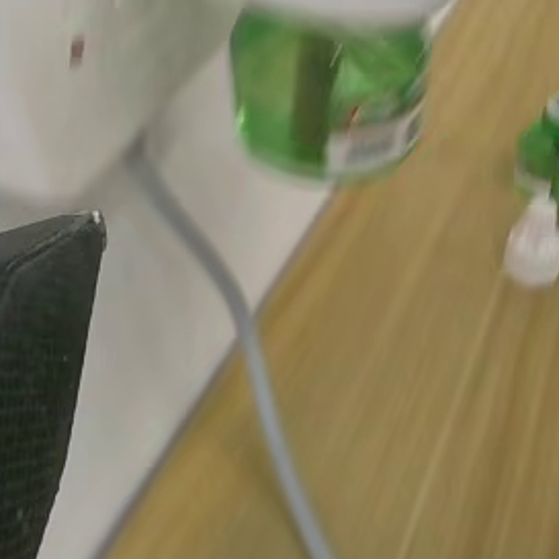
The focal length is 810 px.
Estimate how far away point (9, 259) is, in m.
0.078
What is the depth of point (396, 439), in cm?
32.1
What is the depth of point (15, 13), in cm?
14.9
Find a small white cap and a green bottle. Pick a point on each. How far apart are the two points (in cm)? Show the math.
Small white cap: at (533, 254), depth ≈ 36.6 cm
Green bottle: at (328, 99), depth ≈ 16.8 cm
Gap across the image ≈ 11.0 cm
Depth gap = 36.6 - 16.8 = 19.8 cm
Straight-line distance = √(gap across the image² + depth gap²) = √(11.0² + 19.8²) = 22.7 cm
